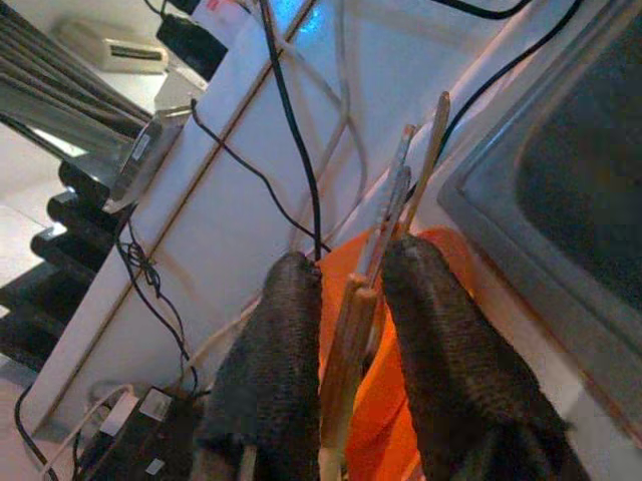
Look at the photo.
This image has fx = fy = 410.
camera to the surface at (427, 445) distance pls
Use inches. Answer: 2.8
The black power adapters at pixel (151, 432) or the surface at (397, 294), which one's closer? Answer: surface at (397, 294)
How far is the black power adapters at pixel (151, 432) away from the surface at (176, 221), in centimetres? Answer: 25.2
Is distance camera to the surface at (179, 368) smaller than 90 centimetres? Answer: Yes.
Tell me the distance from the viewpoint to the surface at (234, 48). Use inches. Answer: 14.6
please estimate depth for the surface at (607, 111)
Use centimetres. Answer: 29.9
